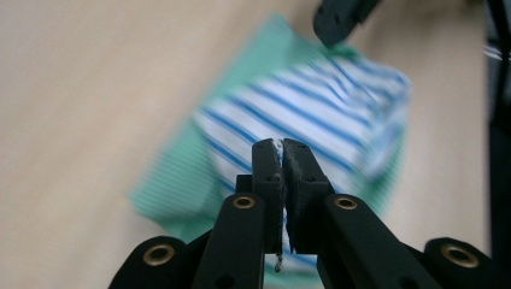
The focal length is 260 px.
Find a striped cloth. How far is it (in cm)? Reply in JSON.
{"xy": [330, 104], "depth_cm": 18.9}
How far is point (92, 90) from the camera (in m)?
0.196
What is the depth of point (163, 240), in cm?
6.1
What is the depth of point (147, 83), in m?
0.199
